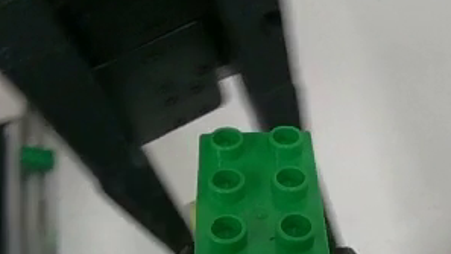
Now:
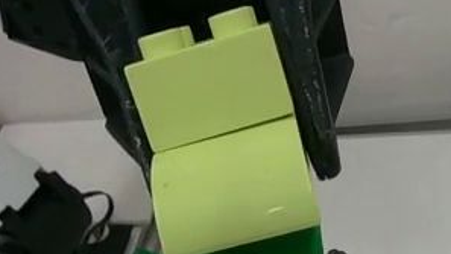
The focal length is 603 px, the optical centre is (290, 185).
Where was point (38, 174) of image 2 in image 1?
out of view
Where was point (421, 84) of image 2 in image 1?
out of view
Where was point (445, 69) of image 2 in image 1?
out of view
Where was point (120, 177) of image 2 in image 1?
out of view
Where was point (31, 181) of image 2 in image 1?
out of view
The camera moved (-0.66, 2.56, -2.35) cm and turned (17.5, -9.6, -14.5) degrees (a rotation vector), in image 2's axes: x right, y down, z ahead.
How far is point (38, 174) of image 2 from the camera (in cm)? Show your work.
Match in image 1: out of view, so can't triangulate
Depth ≈ 49.9 cm
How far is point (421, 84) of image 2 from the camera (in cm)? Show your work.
Match in image 1: out of view, so can't triangulate
Depth ≈ 75.6 cm
